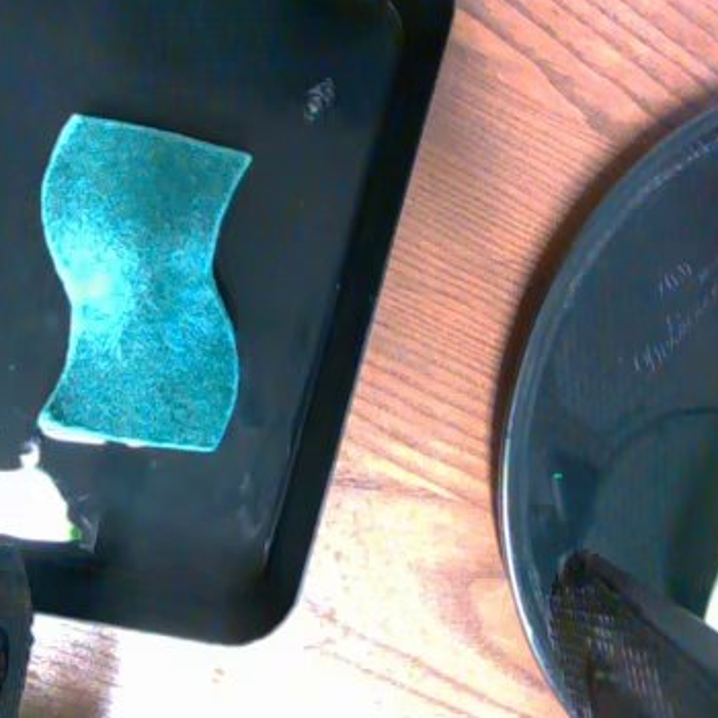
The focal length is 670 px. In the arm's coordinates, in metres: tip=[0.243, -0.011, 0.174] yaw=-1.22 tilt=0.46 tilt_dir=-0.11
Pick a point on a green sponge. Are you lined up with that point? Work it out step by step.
Green sponge: pixel (138, 185)
Going straight down, the gripper lands at: (200, 419)
Offset right in the image ≈ -0.023 m
Offset up in the image ≈ 0.084 m
Image right, in the arm's axes = (cos(yaw), sin(yaw)) = (cos(-1.22), sin(-1.22)) = (0.344, -0.939)
Image up, in the arm's axes = (-sin(yaw), cos(yaw)) = (0.939, 0.344)
Move = offset right · image right + offset up · image up = -0.023 · (0.344, -0.939) + 0.084 · (0.939, 0.344) = (0.071, 0.050) m
Target = tip + move = (0.243, -0.011) + (0.071, 0.050) = (0.314, 0.039) m
Distance to move = √(0.071² + 0.050²) = 0.087 m
Lined up (within 0.02 m)? 0.087 ≥ 0.02, so no
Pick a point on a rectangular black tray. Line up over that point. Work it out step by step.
Rectangular black tray: pixel (280, 68)
Going straight down, the gripper lands at: (200, 419)
Offset right in the image ≈ 0.033 m
Offset up in the image ≈ 0.138 m
Image right, in the arm's axes = (cos(yaw), sin(yaw)) = (cos(-1.22), sin(-1.22)) = (0.344, -0.939)
Image up, in the arm's axes = (-sin(yaw), cos(yaw)) = (0.939, 0.344)
Move = offset right · image right + offset up · image up = 0.033 · (0.344, -0.939) + 0.138 · (0.939, 0.344) = (0.141, 0.016) m
Target = tip + move = (0.243, -0.011) + (0.141, 0.016) = (0.384, 0.005) m
Distance to move = √(0.141² + 0.016²) = 0.142 m
Lined up before the move (within 0.02 m)? 0.142 ≥ 0.02, so no
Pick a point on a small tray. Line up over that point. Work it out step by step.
Small tray: pixel (667, 427)
Going straight down, the gripper lands at: (200, 419)
Offset right in the image ≈ 0.224 m
Offset up in the image ≈ -0.014 m
Image right, in the arm's axes = (cos(yaw), sin(yaw)) = (cos(-1.22), sin(-1.22)) = (0.344, -0.939)
Image up, in the arm's axes = (-sin(yaw), cos(yaw)) = (0.939, 0.344)
Move = offset right · image right + offset up · image up = 0.224 · (0.344, -0.939) + (-0.014) · (0.939, 0.344) = (0.064, -0.215) m
Target = tip + move = (0.243, -0.011) + (0.064, -0.215) = (0.307, -0.226) m
Distance to move = √(0.064² + (-0.215)²) = 0.224 m
Lined up before the move (within 0.02 m)? 0.224 ≥ 0.02, so no
